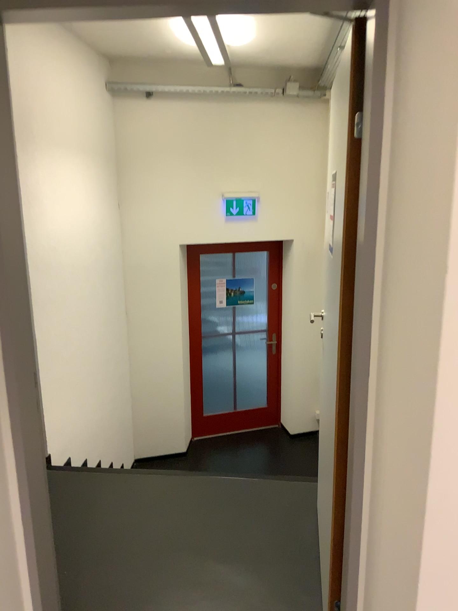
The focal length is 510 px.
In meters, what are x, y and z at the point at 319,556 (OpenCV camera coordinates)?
(0.39, 1.11, 2.19)

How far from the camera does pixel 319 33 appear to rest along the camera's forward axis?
3.45 m

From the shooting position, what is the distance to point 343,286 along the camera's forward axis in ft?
4.67

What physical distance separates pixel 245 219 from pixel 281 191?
44 cm

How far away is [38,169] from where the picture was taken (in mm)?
2830

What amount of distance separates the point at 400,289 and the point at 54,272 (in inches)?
94.6

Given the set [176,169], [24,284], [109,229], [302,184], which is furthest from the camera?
[302,184]

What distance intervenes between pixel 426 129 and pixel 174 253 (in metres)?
3.84

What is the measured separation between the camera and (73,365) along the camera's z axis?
10.9ft

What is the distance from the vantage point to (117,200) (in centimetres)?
432

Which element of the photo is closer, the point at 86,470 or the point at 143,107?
the point at 86,470

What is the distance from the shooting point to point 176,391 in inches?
193

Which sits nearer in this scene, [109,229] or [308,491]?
[308,491]

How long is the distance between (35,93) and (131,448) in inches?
128

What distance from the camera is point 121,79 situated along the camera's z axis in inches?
164

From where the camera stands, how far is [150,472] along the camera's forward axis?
287 cm

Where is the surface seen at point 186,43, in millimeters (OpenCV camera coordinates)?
(-297, -1807, 3584)

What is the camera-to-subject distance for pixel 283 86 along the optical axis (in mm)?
4516

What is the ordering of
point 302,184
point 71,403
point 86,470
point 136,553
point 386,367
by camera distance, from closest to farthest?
point 386,367
point 136,553
point 86,470
point 71,403
point 302,184

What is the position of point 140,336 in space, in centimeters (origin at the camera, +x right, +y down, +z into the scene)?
(-80, 35, 466)

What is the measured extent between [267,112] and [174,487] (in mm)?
3331

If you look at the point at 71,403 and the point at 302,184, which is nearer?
the point at 71,403

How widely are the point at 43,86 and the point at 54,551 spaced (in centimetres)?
240
